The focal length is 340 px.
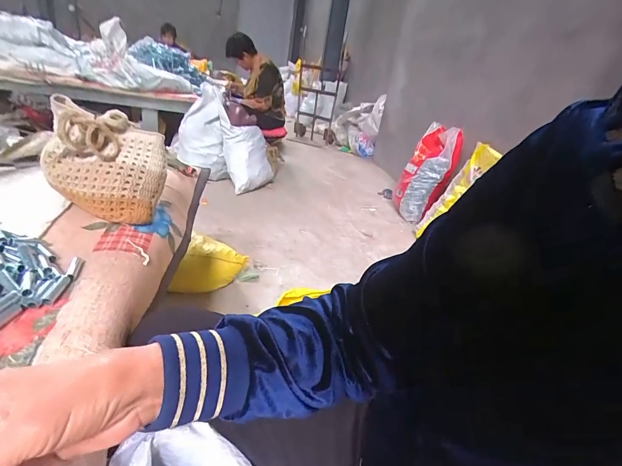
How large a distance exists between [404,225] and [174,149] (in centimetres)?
166.4

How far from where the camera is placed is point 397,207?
8.395ft

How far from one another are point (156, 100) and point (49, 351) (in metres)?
2.196

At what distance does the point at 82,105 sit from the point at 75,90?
95mm

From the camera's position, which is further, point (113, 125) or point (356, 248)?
point (356, 248)

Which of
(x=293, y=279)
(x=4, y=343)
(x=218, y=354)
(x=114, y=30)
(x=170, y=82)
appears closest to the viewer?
(x=218, y=354)

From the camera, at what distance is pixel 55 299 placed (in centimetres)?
39.3

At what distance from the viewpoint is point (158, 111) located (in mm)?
2230

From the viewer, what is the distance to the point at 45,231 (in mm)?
524

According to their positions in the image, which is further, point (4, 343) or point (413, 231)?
point (413, 231)

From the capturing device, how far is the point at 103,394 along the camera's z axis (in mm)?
202

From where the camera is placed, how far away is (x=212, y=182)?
2.184 meters

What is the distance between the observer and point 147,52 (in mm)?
2421

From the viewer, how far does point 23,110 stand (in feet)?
6.282

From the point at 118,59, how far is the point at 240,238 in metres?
1.283

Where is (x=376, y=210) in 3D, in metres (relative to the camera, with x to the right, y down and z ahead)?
(0.460, -0.162, 2.378)

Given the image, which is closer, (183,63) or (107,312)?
(107,312)

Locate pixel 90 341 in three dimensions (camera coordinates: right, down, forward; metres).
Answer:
(-0.227, 0.112, 0.348)

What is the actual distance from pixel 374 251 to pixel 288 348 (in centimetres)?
164.7

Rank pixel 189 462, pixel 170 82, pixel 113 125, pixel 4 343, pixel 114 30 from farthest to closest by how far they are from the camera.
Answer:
pixel 170 82 > pixel 114 30 > pixel 113 125 > pixel 189 462 > pixel 4 343

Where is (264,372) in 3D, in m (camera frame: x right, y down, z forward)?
(-0.037, 0.111, 0.268)

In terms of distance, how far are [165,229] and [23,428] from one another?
46.5 centimetres

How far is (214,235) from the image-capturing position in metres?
1.702
